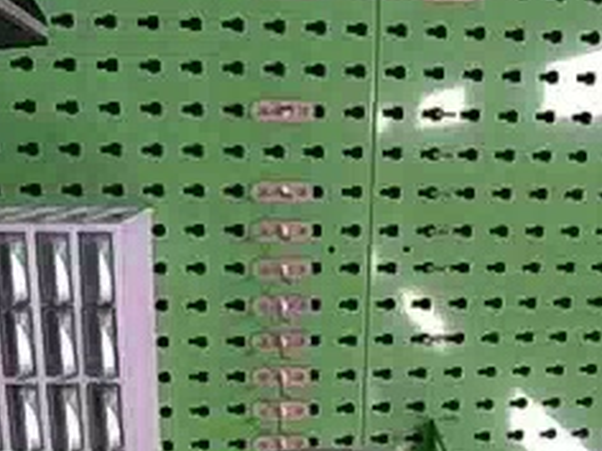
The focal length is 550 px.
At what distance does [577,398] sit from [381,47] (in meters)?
0.560

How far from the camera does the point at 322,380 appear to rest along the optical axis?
74.1 cm

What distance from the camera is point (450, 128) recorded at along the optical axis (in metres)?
0.700

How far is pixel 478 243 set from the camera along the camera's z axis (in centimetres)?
72.5

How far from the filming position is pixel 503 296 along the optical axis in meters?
0.738

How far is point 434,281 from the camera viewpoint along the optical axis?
729 mm

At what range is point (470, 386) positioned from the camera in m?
0.755

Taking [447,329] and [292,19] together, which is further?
[447,329]

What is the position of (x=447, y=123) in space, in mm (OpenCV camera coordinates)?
(186, -129, 699)

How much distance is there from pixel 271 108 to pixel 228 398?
38.7 cm

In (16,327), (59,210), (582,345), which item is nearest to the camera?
(16,327)

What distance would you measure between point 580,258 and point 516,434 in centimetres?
27.2

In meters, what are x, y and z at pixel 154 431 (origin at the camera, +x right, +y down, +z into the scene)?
(-0.189, 0.267, 0.702)

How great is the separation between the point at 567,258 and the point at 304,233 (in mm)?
358

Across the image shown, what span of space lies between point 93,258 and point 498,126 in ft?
1.674

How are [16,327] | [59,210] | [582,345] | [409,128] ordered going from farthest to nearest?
[582,345] > [409,128] > [59,210] > [16,327]

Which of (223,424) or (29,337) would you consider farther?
(223,424)

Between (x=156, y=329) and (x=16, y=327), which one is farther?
(x=156, y=329)

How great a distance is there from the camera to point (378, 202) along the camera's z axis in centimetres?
70.9

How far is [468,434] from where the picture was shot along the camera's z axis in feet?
2.511

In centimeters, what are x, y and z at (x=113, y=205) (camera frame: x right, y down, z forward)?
(-23.2, -2.5, 68.7)

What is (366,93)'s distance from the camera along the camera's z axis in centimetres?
68.8

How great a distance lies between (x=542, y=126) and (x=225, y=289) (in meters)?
0.459
